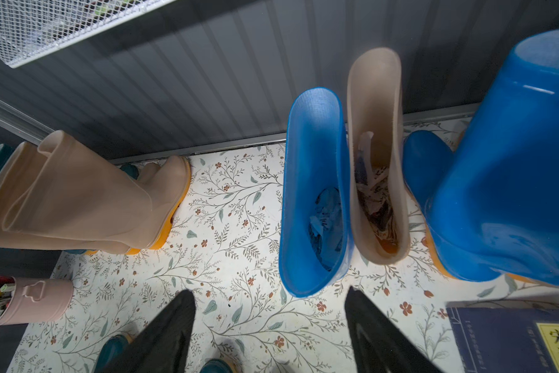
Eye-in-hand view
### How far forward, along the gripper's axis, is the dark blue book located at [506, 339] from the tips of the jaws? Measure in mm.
96

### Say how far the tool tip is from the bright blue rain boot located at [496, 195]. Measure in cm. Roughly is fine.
24

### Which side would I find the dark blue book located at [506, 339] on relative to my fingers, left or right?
right

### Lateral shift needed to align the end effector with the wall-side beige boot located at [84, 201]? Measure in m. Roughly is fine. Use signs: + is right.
-0.32

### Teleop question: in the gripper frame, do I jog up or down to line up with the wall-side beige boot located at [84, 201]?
down

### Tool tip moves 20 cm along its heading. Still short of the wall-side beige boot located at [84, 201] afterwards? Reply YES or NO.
YES

